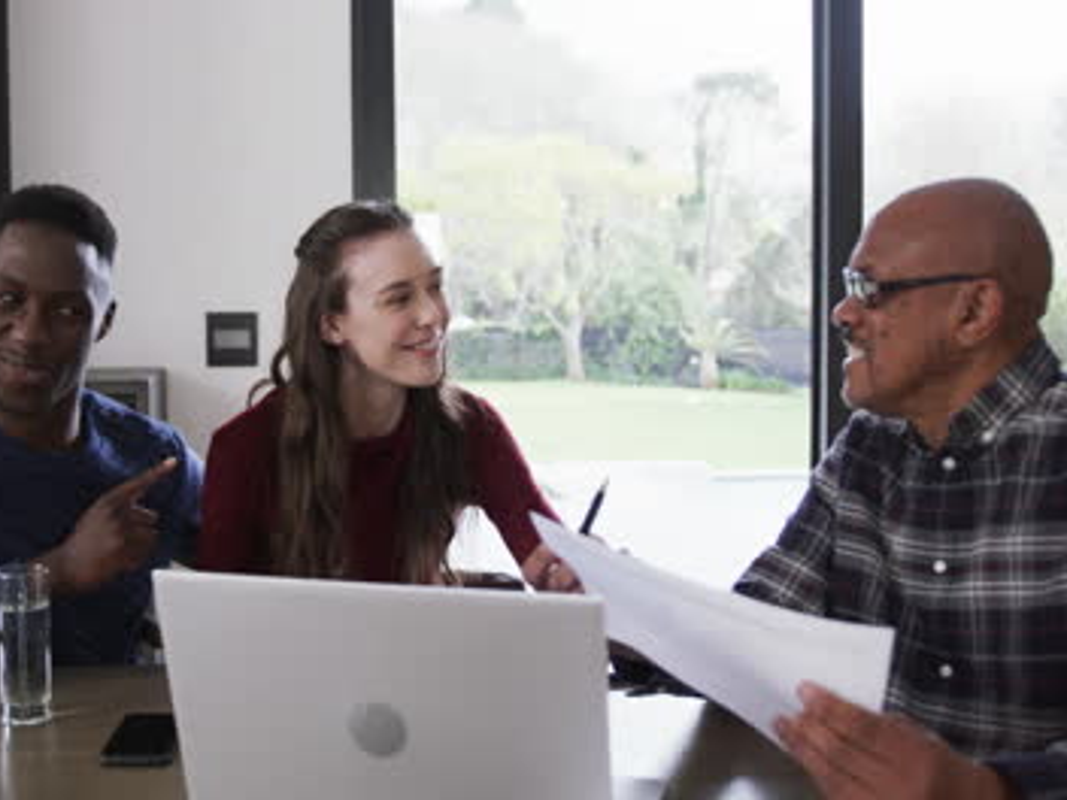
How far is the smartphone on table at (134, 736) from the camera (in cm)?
147.2
